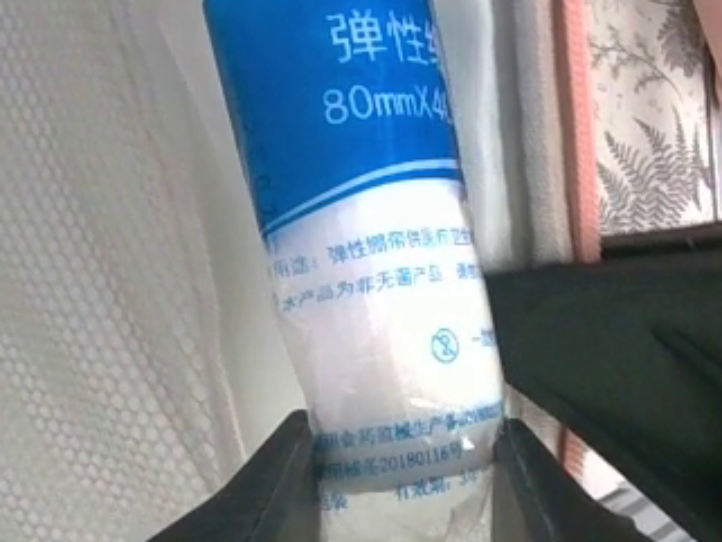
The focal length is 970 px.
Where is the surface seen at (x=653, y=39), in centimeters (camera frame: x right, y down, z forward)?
(19.3, -15.2, 62.9)

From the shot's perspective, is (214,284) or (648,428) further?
(214,284)

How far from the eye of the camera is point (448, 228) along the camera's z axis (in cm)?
13.6

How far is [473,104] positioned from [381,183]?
4.0cm

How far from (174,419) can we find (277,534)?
0.119 m

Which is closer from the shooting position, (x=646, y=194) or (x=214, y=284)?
(x=214, y=284)

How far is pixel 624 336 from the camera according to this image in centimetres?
16.2

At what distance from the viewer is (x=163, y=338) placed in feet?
0.688

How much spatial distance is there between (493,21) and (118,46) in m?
0.083

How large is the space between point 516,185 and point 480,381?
4.6 centimetres

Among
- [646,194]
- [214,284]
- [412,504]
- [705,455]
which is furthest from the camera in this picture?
[646,194]

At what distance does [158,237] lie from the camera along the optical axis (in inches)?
8.13

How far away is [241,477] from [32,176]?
0.426ft

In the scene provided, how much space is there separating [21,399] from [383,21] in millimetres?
141

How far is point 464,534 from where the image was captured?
0.135m

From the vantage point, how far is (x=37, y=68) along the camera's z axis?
8.51 inches

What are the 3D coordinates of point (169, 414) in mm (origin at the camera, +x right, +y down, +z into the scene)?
(-41, 31, 212)

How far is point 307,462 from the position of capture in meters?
0.121

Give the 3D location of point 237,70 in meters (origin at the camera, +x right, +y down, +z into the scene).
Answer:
(-0.017, -0.028, 0.137)

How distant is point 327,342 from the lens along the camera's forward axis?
0.433 ft

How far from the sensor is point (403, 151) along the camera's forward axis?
0.133 m

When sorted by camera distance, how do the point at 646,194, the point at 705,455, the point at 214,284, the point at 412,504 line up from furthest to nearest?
the point at 646,194 → the point at 214,284 → the point at 705,455 → the point at 412,504

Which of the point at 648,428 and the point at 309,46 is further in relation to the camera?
the point at 648,428
